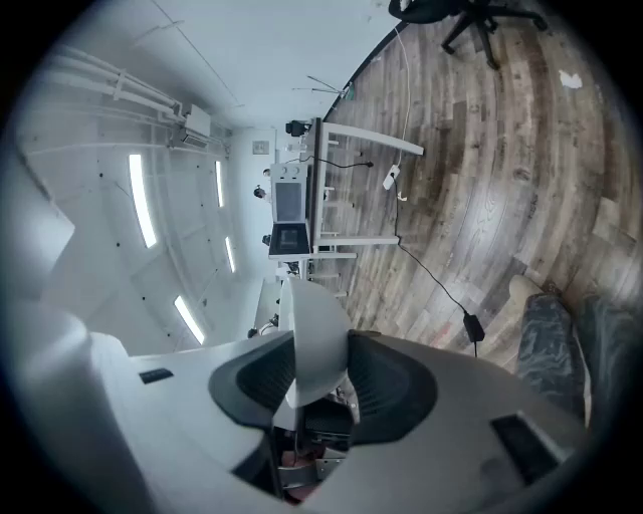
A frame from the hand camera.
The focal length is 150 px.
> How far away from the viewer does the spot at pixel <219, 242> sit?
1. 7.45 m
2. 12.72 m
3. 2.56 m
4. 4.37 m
4. 4.37 m
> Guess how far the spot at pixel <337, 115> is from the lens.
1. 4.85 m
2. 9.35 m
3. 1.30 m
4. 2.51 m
4. 2.51 m
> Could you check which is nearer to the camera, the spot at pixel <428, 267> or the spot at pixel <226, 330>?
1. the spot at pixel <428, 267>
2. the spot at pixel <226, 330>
1. the spot at pixel <428, 267>
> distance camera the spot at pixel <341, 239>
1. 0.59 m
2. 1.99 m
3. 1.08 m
3. 1.08 m
